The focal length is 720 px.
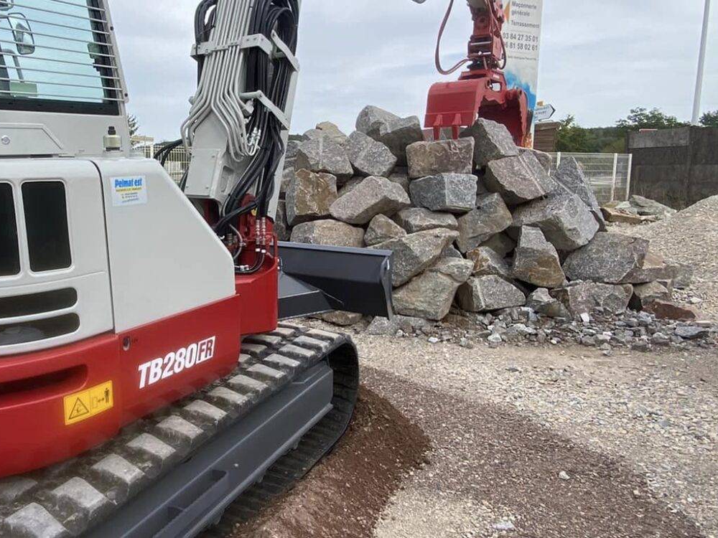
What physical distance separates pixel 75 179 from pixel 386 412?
8.87 ft

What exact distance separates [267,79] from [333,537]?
213 centimetres

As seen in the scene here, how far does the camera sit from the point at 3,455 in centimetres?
197

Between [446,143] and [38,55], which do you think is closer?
[38,55]

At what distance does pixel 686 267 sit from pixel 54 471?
26.5 feet

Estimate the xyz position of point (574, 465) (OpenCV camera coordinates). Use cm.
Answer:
(110, 103, 406)

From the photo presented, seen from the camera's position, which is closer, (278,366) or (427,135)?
(278,366)

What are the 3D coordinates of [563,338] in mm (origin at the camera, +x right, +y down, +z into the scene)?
(1725, 601, 6702)

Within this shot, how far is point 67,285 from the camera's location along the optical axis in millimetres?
2069

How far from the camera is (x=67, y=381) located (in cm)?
213

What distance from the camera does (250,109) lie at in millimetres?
3433

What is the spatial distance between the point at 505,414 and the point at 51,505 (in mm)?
3215

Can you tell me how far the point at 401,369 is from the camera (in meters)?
5.54

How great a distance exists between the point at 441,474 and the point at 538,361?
2.44 m

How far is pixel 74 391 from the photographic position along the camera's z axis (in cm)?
211

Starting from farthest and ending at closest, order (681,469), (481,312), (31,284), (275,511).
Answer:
(481,312)
(681,469)
(275,511)
(31,284)

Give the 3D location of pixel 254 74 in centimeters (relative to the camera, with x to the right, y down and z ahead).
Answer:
(-51, -95, 350)

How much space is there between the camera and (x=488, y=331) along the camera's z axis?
6.73 m

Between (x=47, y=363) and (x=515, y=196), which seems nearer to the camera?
(x=47, y=363)

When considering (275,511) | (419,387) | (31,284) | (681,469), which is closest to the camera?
(31,284)

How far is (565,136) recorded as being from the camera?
29.5 metres

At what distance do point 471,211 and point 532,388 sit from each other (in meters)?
2.66

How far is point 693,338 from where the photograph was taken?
669 cm
